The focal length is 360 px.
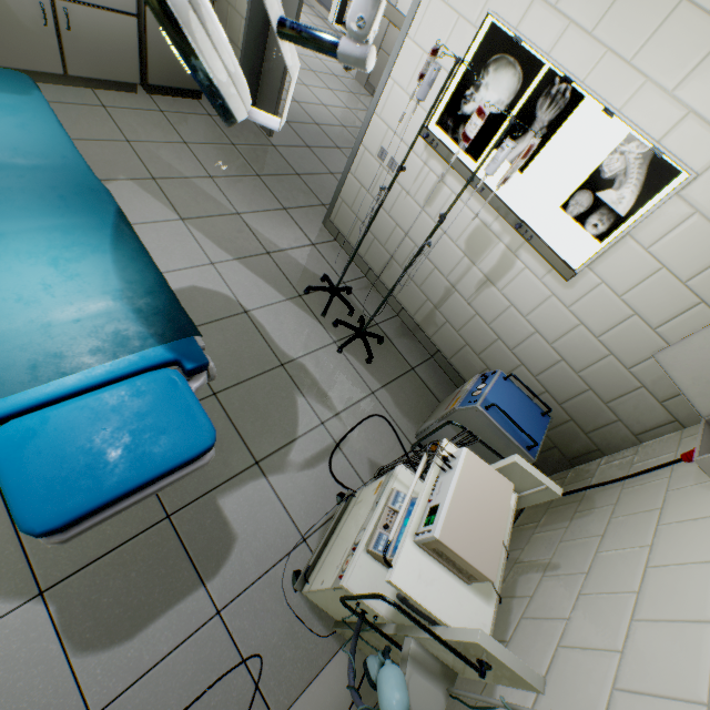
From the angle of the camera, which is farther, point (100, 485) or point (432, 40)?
point (432, 40)

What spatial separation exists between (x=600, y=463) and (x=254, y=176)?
12.6 ft

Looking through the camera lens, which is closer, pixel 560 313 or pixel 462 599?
pixel 462 599

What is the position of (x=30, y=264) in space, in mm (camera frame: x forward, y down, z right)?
(1247, -318, -1140)

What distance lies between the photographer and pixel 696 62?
5.15 feet

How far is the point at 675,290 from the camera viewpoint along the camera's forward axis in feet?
6.16

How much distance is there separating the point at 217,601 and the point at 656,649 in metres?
1.67

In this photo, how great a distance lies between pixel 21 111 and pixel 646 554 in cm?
328

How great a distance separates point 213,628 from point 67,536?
38.9 inches

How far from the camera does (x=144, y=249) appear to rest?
150 cm

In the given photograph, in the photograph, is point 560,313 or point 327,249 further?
point 327,249

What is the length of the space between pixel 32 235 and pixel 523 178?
7.91 feet

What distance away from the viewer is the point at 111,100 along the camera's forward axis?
331 cm

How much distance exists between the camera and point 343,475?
7.34 ft

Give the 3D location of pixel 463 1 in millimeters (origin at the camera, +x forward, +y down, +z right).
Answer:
(2107, -2098, 642)

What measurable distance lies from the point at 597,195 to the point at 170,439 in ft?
7.60

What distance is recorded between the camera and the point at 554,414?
2578 mm

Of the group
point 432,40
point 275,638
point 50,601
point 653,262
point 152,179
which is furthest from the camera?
point 152,179

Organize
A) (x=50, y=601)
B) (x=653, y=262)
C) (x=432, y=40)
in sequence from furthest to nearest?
(x=432, y=40) > (x=653, y=262) > (x=50, y=601)

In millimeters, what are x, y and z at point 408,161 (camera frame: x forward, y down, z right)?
(2707, -1476, 410)

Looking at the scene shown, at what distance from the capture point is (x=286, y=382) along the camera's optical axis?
8.00ft

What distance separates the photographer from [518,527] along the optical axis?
2.35 metres

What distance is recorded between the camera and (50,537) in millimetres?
943
